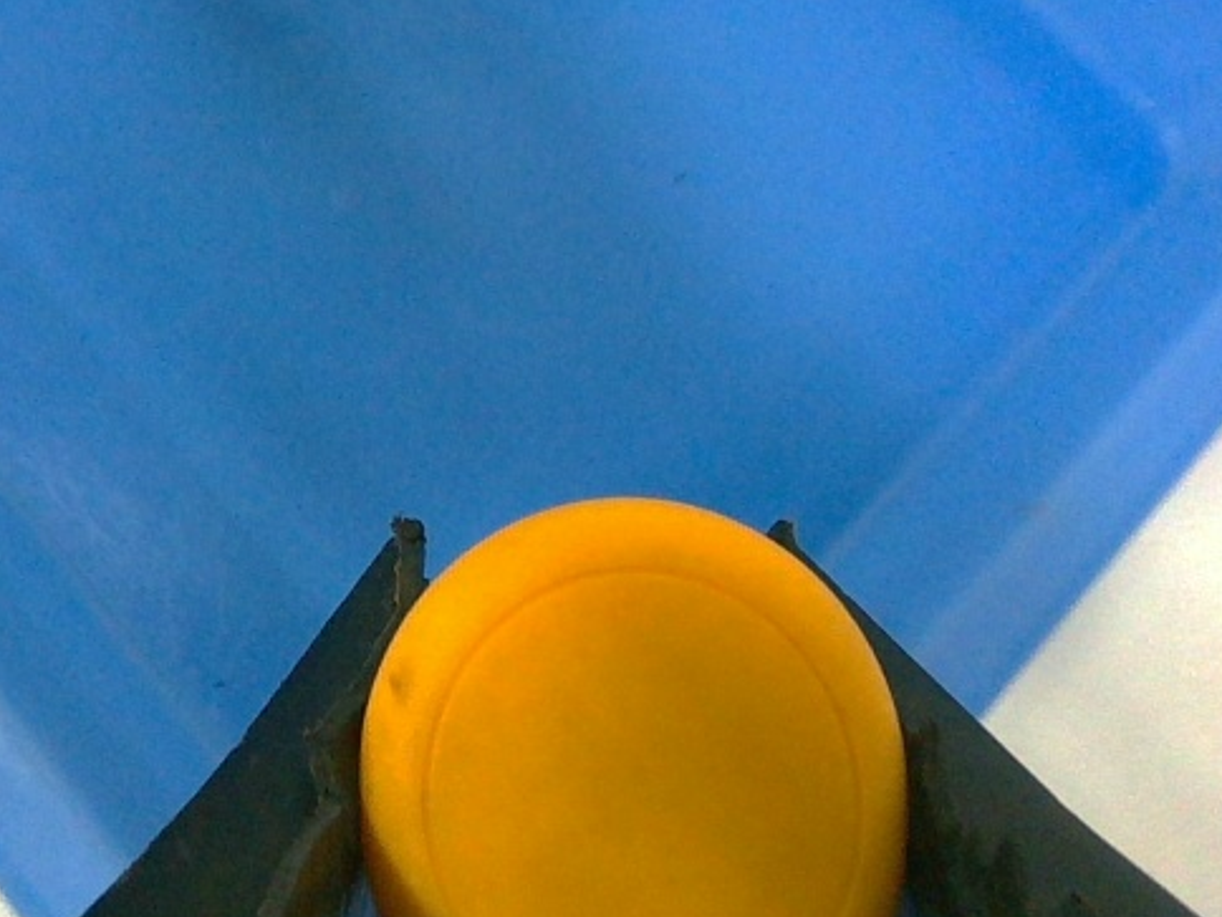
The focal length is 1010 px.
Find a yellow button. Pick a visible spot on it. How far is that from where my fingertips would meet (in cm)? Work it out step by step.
Where the fingertips would meet: at (591, 565), depth ≈ 10.1 cm
Yellow button: at (629, 721), depth ≈ 7.0 cm
Forward = object depth − fingertip depth = 7.0 − 10.1 = -3.1 cm
Right of the fingertips ≈ 0.0 cm
Down from the fingertips ≈ 0.4 cm
Total distance = √(forward² + right² + down²) = √((-3.1)² + 0.0² + 0.4²) = 3.1 cm
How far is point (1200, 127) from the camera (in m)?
0.20
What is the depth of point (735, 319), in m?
0.18
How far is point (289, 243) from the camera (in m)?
0.18
